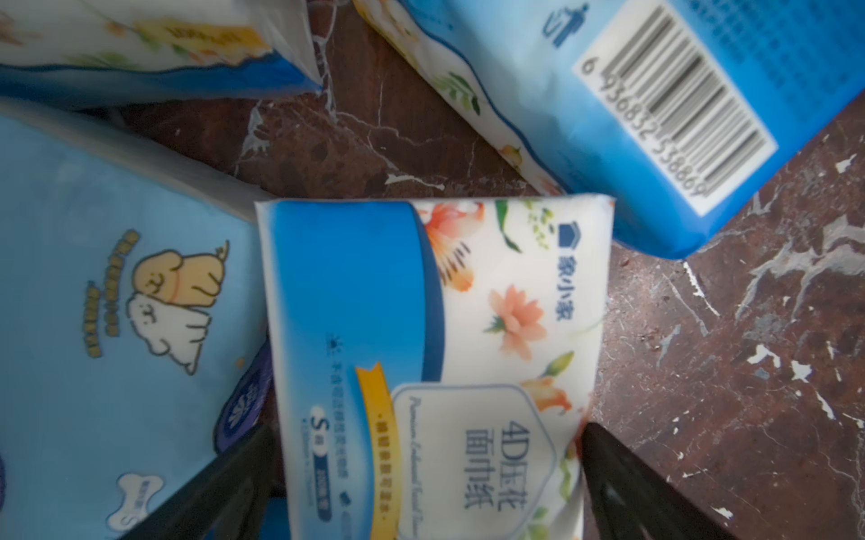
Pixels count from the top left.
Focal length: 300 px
[INFO] fingertips to the floral pack at (435, 304) (mm; use signs: + is right and down and forward): 1, -48, -2
